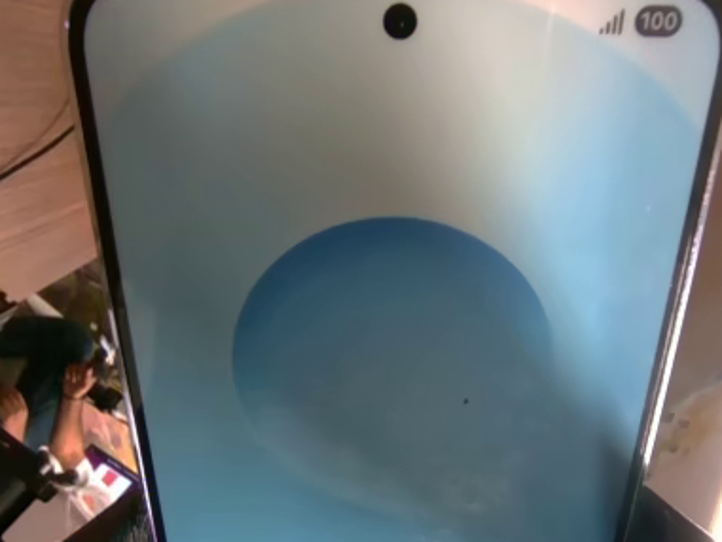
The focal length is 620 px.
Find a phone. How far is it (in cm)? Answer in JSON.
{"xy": [400, 144], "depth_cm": 7.1}
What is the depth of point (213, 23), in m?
0.066
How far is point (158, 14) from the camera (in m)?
0.066
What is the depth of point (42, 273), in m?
0.647
